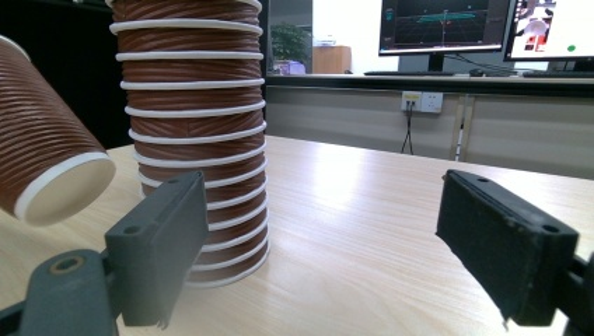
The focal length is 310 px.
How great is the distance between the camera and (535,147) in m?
1.172

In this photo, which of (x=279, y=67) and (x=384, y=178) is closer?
(x=384, y=178)

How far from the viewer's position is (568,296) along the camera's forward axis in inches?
2.50

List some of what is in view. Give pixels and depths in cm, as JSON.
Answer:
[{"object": "held cup", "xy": [42, 153], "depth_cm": 17.9}]

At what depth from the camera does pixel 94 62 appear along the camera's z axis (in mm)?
1174

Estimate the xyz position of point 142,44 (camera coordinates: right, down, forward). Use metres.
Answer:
(-0.078, -0.063, 0.154)

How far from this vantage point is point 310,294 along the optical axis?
190 mm

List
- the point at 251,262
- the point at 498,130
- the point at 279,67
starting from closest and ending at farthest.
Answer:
1. the point at 251,262
2. the point at 498,130
3. the point at 279,67

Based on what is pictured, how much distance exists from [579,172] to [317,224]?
132.5cm

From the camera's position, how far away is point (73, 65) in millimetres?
1117

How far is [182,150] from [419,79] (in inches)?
51.33

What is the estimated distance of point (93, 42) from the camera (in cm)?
116.0

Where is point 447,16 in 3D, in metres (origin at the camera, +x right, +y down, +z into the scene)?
(0.758, -0.760, 1.517)

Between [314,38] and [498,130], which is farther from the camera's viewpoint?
[314,38]

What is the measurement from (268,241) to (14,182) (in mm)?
160

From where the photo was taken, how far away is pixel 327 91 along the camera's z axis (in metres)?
1.597

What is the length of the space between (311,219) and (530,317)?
0.224 metres

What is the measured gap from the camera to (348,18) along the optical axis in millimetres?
4273
